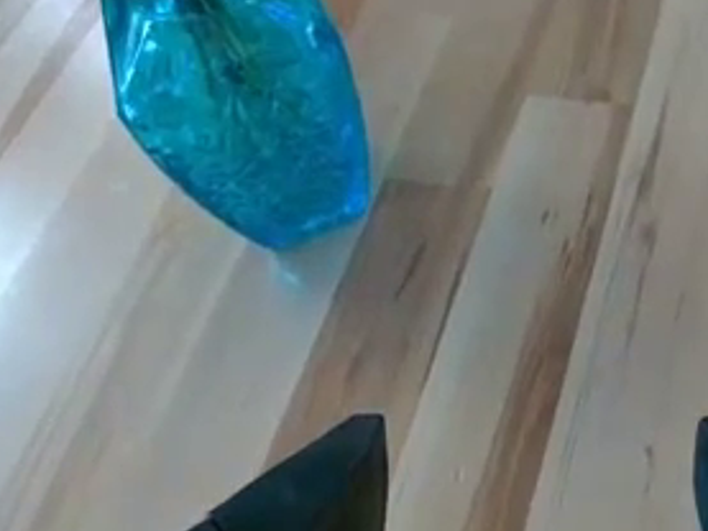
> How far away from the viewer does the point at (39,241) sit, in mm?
Roughly 361 millimeters
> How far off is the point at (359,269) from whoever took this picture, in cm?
Roughly 30.8 centimeters
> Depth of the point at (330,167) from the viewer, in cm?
Roughly 28.2 centimeters
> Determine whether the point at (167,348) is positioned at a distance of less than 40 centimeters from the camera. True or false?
True
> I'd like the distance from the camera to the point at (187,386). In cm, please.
Roughly 30.1 centimeters
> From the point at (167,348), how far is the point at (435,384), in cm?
Roughly 10.2 centimeters
